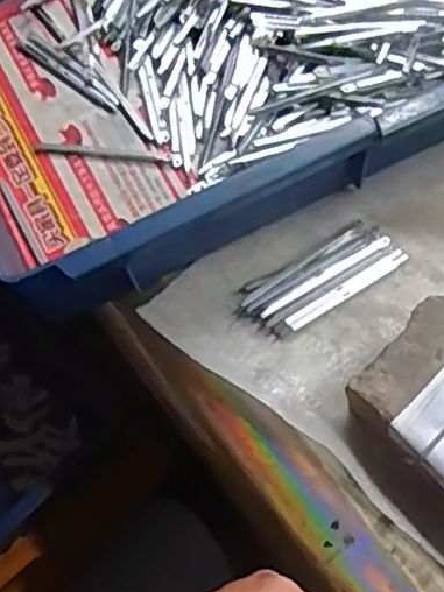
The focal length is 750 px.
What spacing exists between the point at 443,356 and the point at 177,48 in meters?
0.264

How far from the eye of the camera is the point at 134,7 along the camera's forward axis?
20.01 inches

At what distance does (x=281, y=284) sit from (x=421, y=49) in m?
0.168

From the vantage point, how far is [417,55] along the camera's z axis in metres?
0.452

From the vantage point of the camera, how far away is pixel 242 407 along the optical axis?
0.417 meters

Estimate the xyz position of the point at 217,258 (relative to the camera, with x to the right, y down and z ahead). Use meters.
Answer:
(-0.002, -0.022, 0.451)

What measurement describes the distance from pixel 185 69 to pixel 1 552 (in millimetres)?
438

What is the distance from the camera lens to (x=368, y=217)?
447mm

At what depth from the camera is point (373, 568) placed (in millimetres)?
378

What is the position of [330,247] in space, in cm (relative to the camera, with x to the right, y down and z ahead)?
(6.5, -2.8, 44.0)

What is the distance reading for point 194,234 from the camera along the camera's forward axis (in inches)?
15.98

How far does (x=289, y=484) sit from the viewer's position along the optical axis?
1.326 ft

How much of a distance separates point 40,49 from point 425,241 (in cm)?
28.5

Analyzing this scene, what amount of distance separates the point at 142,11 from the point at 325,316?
0.240 metres

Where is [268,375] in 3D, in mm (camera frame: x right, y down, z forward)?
(27, 45, 414)

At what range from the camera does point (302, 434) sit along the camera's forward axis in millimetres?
405

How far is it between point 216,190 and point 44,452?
38.9 centimetres

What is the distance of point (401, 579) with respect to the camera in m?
0.372
